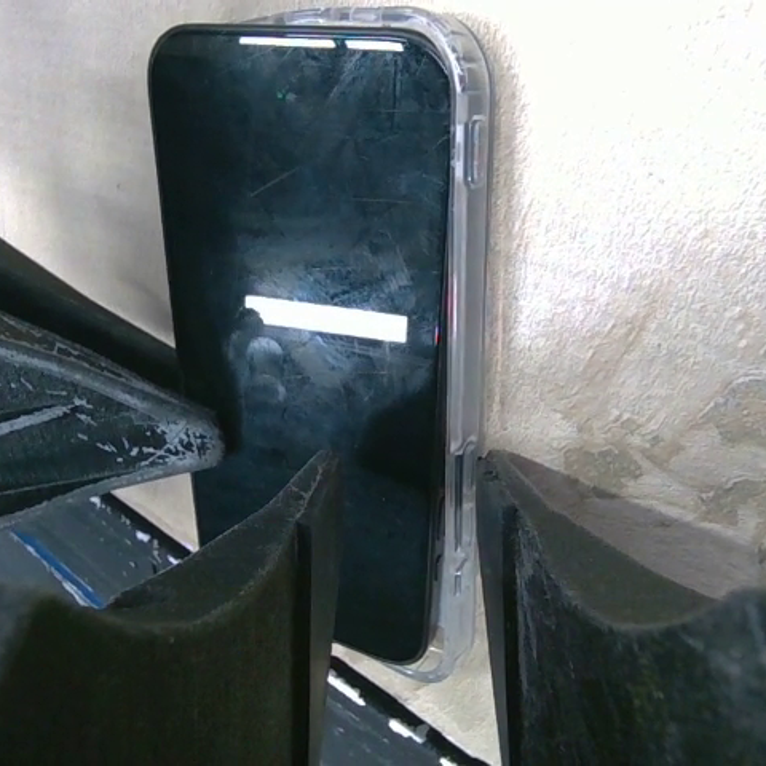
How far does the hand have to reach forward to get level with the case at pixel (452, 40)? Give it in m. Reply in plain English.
In the gripper's forward direction, the gap from the tips to the case at pixel (452, 40) measures 0.04 m.
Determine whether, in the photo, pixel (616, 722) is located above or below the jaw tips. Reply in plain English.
In the photo, pixel (616, 722) is below the jaw tips.
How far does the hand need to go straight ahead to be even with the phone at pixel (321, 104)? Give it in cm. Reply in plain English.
In the pointing direction, the distance still to close between the jaws and the phone at pixel (321, 104) is 4 cm.
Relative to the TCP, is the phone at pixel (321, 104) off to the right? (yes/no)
No.
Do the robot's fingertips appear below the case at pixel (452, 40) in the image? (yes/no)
Yes.
